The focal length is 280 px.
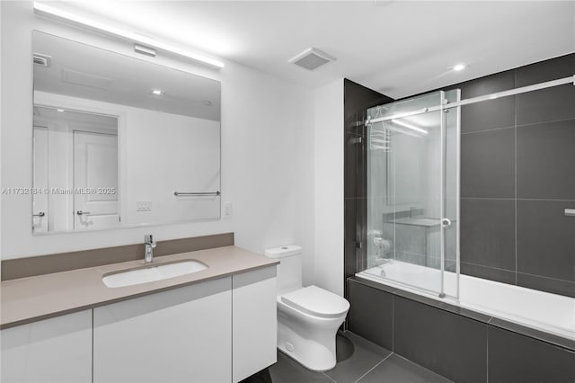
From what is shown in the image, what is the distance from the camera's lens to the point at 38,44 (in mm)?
1463

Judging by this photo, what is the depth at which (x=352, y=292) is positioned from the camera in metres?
2.50

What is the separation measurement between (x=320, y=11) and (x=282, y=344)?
2379 millimetres

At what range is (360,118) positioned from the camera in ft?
8.88

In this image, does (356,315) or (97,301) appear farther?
(356,315)

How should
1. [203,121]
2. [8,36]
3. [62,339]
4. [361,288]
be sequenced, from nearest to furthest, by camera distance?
[62,339] < [8,36] < [203,121] < [361,288]

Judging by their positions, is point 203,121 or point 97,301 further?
point 203,121

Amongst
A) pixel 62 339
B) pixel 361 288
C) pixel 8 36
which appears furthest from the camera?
pixel 361 288

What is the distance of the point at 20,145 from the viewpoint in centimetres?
140

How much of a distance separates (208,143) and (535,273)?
2812mm

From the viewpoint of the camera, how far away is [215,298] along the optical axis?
1.48 meters

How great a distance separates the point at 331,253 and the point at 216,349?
144cm

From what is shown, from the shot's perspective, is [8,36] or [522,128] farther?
[522,128]

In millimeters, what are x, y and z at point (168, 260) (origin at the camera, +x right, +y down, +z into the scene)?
(-766, 442, 1782)

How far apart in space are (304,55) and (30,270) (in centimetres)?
213

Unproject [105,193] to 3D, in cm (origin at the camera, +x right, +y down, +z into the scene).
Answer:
(-108, 1, 165)

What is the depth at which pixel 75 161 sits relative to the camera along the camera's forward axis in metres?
1.54

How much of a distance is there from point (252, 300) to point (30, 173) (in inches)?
53.5

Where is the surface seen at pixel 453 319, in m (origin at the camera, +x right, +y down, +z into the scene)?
(1.12, 0.86, 1.87)

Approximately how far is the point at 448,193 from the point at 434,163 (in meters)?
0.27

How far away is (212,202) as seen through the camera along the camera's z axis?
6.83ft

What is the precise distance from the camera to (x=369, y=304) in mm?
2377

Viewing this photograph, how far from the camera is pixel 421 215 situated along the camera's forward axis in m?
2.32
